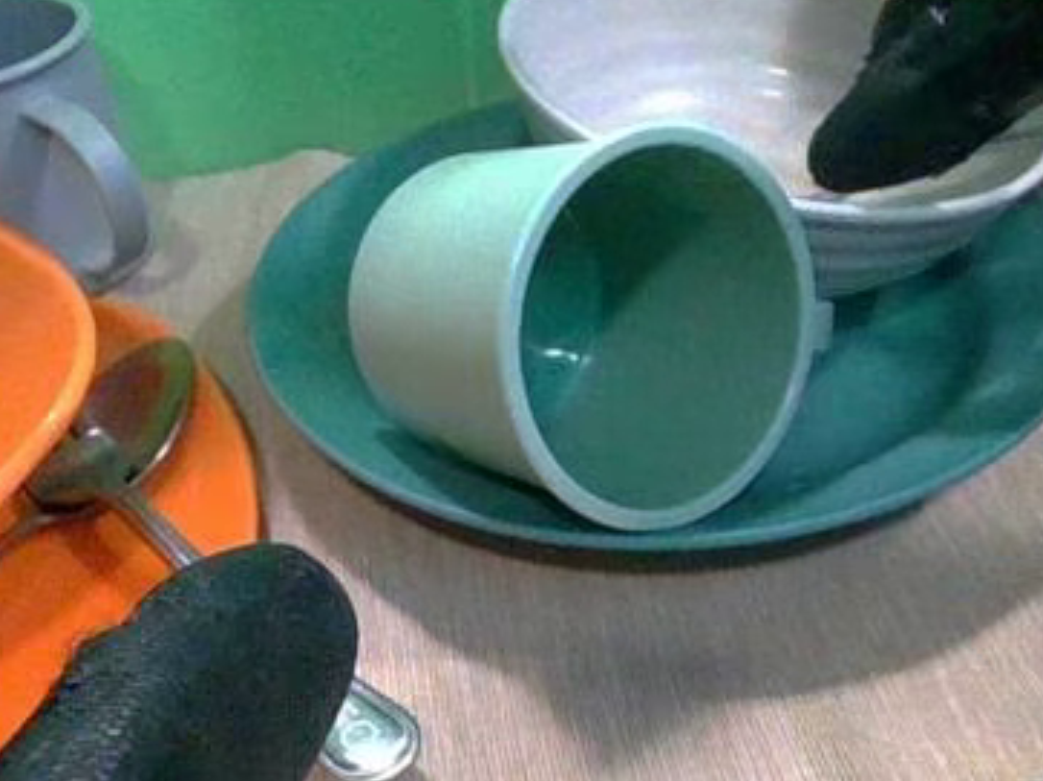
Width across the pale green mug, please. -> 10.0 centimeters
